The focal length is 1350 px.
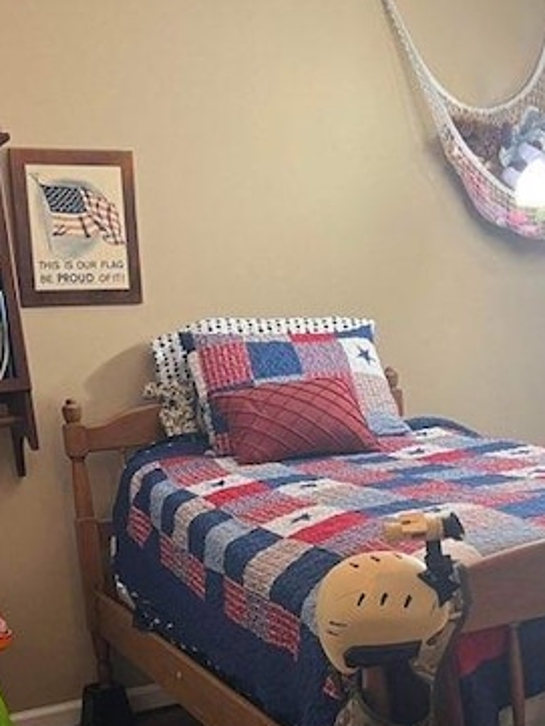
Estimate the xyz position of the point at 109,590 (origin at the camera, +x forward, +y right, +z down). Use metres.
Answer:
(3.97, -0.48, 0.67)

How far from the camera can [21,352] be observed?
12.4 feet

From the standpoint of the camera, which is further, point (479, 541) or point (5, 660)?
point (5, 660)

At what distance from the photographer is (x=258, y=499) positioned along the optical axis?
3.20m

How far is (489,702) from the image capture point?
228 cm

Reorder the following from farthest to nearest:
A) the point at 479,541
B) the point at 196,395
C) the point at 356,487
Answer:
the point at 196,395 > the point at 356,487 > the point at 479,541

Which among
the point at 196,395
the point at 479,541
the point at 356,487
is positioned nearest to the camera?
the point at 479,541

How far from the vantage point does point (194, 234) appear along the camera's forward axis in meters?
4.22

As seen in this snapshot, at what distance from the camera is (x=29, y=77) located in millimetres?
4031

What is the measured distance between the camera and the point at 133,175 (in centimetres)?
414

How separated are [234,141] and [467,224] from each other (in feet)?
2.80

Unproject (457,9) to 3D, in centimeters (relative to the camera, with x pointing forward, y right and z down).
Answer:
(455, 61, -114)

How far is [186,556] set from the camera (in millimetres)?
3209

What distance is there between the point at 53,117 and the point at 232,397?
3.14 feet

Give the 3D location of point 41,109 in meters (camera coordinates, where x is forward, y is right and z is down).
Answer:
(4.04, -0.65, -0.71)

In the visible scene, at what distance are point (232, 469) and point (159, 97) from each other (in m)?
1.21

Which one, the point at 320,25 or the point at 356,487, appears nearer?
the point at 356,487

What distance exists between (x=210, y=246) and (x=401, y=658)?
2374 millimetres

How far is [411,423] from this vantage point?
4238 millimetres

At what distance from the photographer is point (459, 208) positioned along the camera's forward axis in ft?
15.0

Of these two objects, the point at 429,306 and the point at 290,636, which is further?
the point at 429,306

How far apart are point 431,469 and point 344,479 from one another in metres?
0.24

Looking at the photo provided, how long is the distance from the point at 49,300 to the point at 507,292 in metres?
1.56
